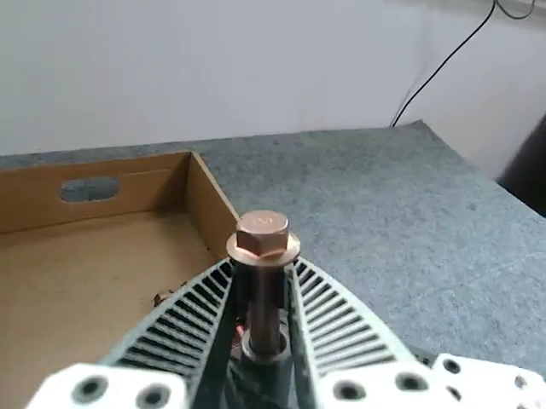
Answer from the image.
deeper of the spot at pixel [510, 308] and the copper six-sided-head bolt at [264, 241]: the spot at pixel [510, 308]
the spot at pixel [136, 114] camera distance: 0.427 meters
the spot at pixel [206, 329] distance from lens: 0.094 meters
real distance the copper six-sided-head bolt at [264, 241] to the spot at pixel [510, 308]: 0.390 meters
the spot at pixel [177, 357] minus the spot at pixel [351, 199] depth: -0.403 meters
